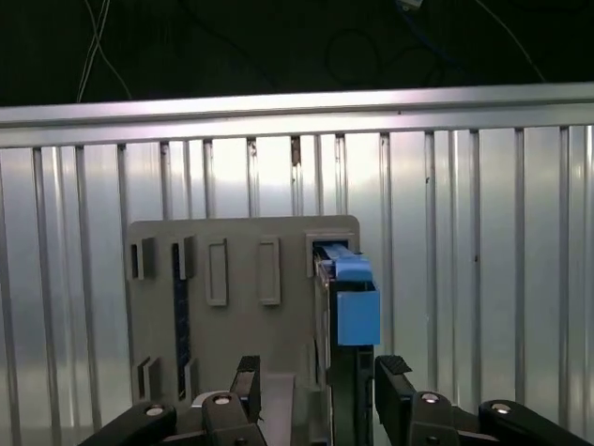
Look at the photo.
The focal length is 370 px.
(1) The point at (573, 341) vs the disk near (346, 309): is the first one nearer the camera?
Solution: nope
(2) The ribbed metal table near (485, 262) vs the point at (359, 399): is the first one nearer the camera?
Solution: nope
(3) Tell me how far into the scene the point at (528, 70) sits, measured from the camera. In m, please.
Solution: ~1.143 m
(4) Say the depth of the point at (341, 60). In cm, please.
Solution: ~115.3 cm
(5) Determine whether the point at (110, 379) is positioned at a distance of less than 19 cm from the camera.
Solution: nope
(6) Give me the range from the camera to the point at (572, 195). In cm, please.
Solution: ~33.3 cm
